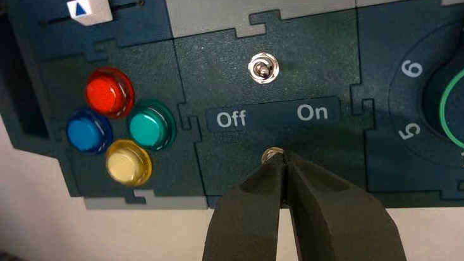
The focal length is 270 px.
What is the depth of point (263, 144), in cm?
15.6
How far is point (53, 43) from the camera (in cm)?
16.8
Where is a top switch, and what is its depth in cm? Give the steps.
Location: (90, 11)
Edge pixels: (70, 15), (109, 6)
Apparent size = √((109 - 70)² + (15 - 6)²) = 40 px
Actual size ≈ 2.0 cm
Distance from the camera = focal length × actual size / apparent size = 270 × 2.0 / 40 = 13.5 cm
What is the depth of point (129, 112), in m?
0.166
